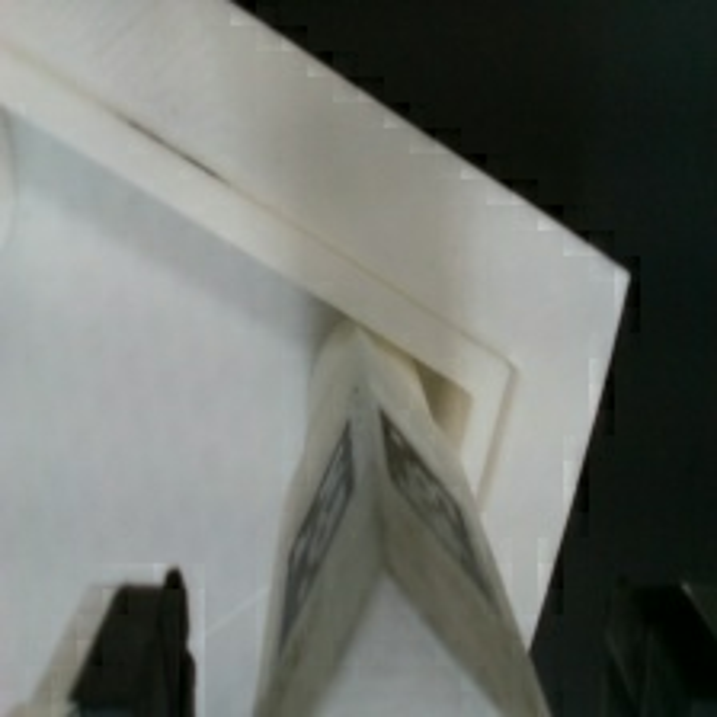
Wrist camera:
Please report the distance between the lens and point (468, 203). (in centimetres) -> 11.5 centimetres
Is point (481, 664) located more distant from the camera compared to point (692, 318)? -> no
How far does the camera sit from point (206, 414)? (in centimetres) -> 14.5 centimetres
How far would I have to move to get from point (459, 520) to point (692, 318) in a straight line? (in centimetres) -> 10.2 centimetres
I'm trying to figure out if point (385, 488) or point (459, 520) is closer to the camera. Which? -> point (385, 488)
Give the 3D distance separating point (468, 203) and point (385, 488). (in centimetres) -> 5.7 centimetres
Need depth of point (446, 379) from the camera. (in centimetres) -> 12.5 centimetres
